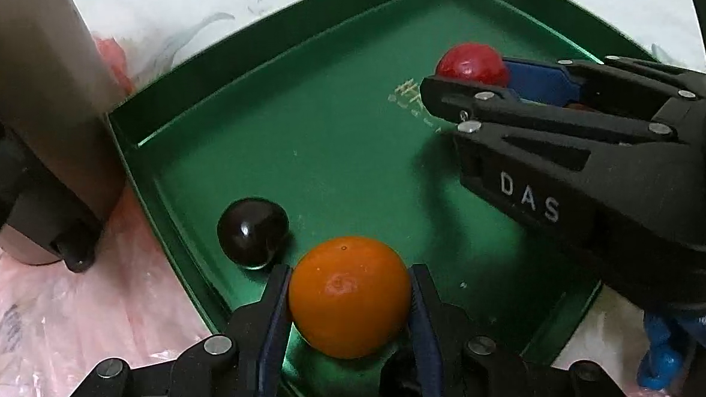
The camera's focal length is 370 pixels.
Query: Facing the camera, which way do I nudge the dark fruit seen at (253,226) so it gets nearer the small red tomato seen at (480,63), my left or right?
Result: left
Query: To swap the dark fruit seen at (253,226) and the small red tomato seen at (480,63), which way should someone at the camera slide the dark fruit seen at (253,226), left or right?
Result: right
